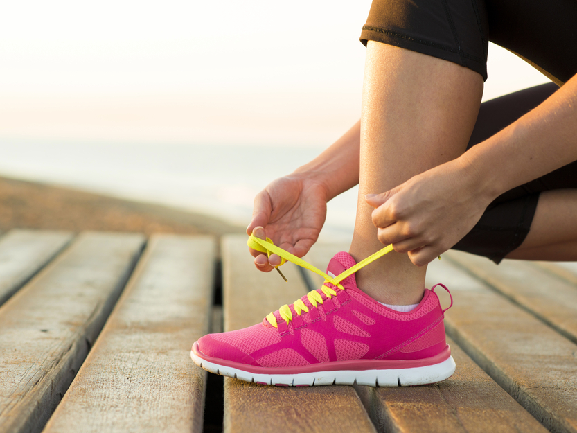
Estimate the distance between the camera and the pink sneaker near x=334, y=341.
82.4 centimeters

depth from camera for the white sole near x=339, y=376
81.9 centimeters

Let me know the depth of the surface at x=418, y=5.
76.9 centimeters

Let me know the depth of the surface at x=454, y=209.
72.3 centimeters

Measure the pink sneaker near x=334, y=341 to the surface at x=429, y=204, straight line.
19.6 centimeters

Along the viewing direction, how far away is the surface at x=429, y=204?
71.4 centimeters

